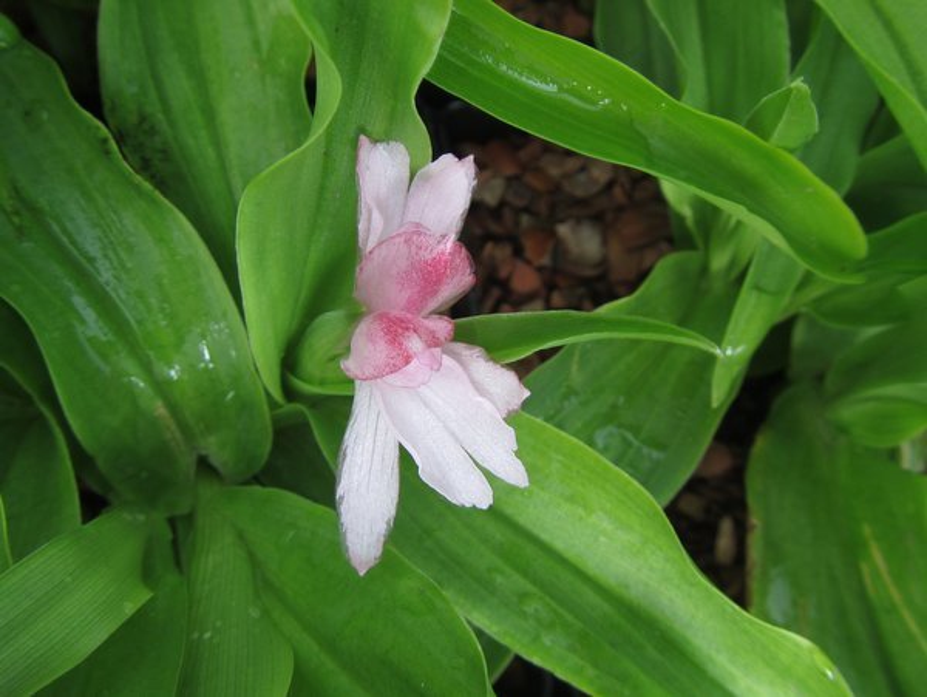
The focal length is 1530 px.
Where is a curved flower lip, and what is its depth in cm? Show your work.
Pixel: (394, 343)
Edges: (342, 362), (453, 323)
Span in pixels = √((453 - 342)² + (362 - 323)²) = 118 px
Real span ≈ 1.7 cm
Distance = focal length · real span / span in pixels = 1530 · 1.7 / 118 = 22.0 cm
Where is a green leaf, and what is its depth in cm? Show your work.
Pixel: (566, 331)
Edges: (455, 331), (717, 350)
Span in pixels = √((717 - 455)² + (350 - 331)²) = 263 px
Real span ≈ 4.1 cm
Distance = focal length · real span / span in pixels = 1530 · 4.1 / 263 = 23.9 cm
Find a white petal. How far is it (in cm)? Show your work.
Pixel: (366, 479)
Edges: (365, 572), (370, 384)
Span in pixels = √((370 - 365)² + (572 - 384)²) = 188 px
Real span ≈ 2.8 cm
Distance = focal length · real span / span in pixels = 1530 · 2.8 / 188 = 22.8 cm
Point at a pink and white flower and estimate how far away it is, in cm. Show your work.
Pixel: (417, 353)
Edges: (374, 563), (402, 146)
Span in pixels = √((402 - 374)² + (563 - 146)²) = 418 px
Real span ≈ 6.2 cm
Distance = focal length · real span / span in pixels = 1530 · 6.2 / 418 = 22.7 cm
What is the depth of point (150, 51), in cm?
27.5
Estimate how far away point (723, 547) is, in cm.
35.4
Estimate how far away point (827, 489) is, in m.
0.322
